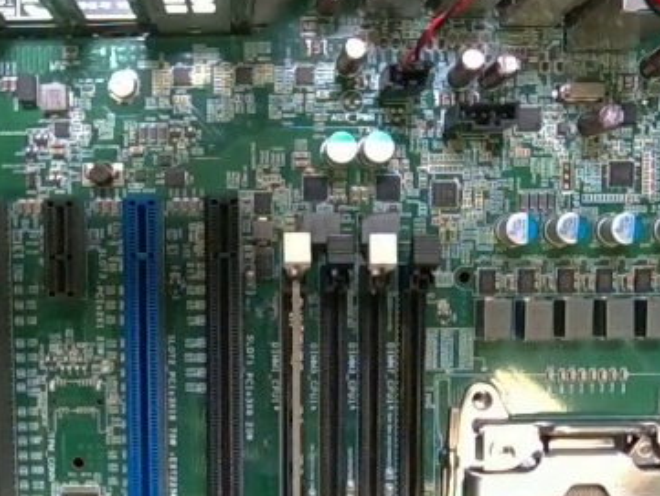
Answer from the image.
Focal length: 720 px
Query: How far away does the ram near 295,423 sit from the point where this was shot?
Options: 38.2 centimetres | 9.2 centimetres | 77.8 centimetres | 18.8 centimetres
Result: 18.8 centimetres
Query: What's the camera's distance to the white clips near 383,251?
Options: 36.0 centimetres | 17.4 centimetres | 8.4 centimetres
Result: 17.4 centimetres
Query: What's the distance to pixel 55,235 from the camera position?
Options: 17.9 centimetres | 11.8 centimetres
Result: 17.9 centimetres
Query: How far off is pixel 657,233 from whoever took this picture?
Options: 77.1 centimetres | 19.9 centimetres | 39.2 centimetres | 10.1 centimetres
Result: 19.9 centimetres
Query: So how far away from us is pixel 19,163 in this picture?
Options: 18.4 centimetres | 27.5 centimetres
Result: 18.4 centimetres
